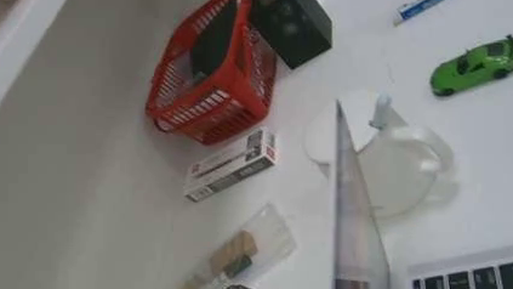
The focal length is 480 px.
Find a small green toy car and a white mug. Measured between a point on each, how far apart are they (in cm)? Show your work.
Small green toy car: pixel (494, 61), depth ~ 44.6 cm
White mug: pixel (402, 158), depth ~ 41.1 cm
Offset across the image ~ 13.8 cm
Depth offset = 44.6 - 41.1 = 3.5 cm
Straight-line distance = sqrt(offset across the image**2 + depth offset**2) = sqrt(13.8**2 + 3.5**2) = 14.2 cm
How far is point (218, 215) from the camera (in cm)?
65.0
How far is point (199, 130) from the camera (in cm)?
73.0
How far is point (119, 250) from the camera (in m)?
0.628
